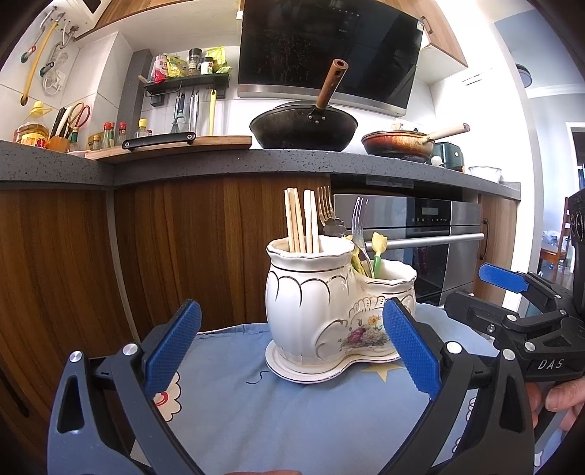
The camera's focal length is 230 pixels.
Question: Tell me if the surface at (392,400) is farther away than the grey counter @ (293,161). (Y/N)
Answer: N

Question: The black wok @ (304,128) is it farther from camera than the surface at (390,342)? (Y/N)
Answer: Y

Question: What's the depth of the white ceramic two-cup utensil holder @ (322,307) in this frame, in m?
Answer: ~0.182 meters

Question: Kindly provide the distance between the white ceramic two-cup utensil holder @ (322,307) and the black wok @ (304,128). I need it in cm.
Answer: ~53.6 centimeters

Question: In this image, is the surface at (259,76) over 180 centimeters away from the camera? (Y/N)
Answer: N

